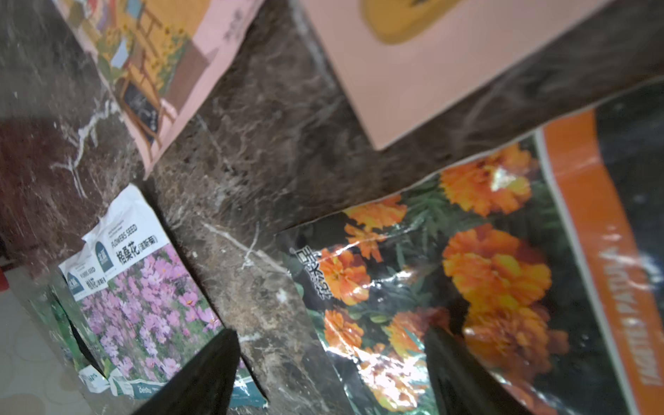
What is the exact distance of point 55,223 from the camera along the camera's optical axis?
250mm

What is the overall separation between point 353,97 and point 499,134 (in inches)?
1.71

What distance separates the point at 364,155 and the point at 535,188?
50 mm

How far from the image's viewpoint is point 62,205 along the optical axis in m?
0.226

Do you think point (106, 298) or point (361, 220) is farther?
point (106, 298)

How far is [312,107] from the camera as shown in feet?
0.289

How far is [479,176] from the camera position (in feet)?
0.226

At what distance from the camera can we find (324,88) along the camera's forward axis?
8.4 cm

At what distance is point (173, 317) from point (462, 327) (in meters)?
0.193

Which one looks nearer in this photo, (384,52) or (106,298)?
(384,52)

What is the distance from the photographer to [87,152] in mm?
173

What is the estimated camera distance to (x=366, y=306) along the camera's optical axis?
0.101 meters

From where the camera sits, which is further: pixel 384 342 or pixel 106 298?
pixel 106 298

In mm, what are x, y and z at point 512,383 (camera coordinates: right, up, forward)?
(62, -57, 82)

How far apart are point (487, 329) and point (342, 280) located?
5.4 cm

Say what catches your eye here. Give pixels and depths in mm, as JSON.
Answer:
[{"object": "marigold packet", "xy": [470, 269], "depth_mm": 77}]

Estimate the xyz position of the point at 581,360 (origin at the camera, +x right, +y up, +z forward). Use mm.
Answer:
(75, -43, 71)

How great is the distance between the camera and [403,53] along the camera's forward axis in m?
0.067
